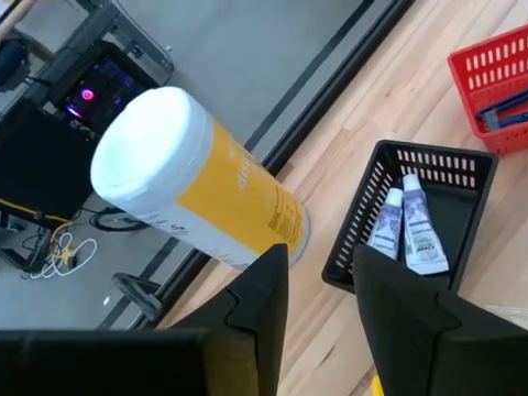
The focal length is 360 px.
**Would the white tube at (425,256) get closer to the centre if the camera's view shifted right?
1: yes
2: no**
1

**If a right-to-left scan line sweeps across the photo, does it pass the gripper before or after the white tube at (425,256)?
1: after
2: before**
1

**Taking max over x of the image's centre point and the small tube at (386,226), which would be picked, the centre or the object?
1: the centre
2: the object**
2

